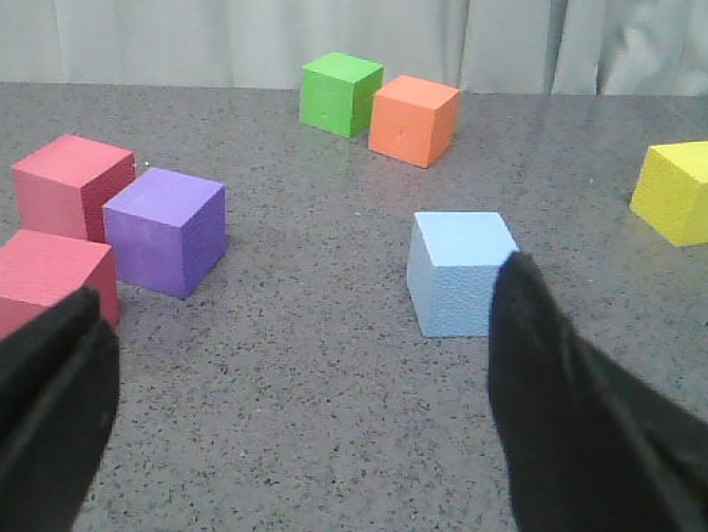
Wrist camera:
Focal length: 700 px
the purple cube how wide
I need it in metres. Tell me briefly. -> 0.092 meters, roughly.
